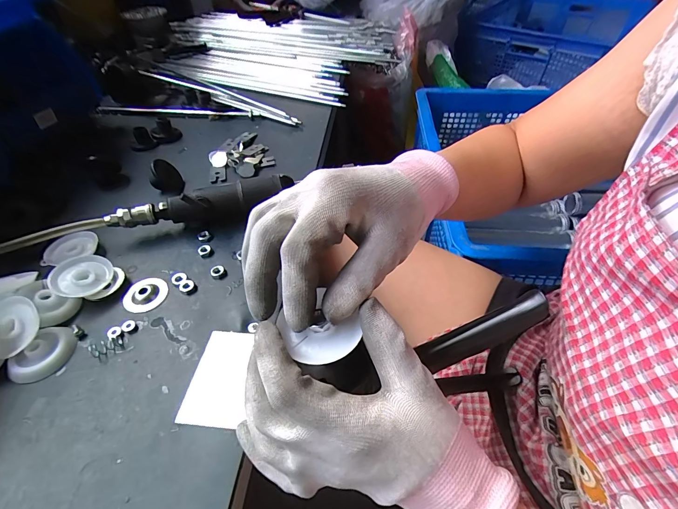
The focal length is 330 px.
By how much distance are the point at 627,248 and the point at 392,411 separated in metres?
0.150

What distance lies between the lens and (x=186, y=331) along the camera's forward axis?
295mm

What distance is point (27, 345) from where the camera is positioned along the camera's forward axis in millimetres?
274

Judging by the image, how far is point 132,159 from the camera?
0.501m

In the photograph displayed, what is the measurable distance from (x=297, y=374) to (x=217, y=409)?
11.6 centimetres

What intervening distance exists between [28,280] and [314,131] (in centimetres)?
41.2

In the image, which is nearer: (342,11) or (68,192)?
(68,192)

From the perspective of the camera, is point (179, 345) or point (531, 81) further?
point (531, 81)

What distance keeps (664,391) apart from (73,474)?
34.5cm

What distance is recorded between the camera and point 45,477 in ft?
0.726

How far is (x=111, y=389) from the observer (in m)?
0.262

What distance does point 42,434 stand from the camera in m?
0.240

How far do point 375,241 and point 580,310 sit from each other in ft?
0.482

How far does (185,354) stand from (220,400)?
0.190 ft

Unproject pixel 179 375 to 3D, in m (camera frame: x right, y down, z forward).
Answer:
(-0.128, 0.097, 0.268)

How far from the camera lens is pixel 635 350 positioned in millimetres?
172

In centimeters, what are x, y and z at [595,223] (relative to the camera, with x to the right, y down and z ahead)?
(17.2, -2.1, 22.4)

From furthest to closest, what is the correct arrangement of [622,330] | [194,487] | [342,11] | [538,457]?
[342,11] > [538,457] > [194,487] > [622,330]

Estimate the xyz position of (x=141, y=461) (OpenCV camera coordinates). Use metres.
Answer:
(-0.134, 0.140, 0.227)

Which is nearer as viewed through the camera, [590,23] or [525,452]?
[525,452]

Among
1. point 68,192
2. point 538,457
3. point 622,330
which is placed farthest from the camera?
point 68,192

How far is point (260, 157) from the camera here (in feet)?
1.589

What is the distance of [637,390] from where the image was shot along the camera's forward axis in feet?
0.548
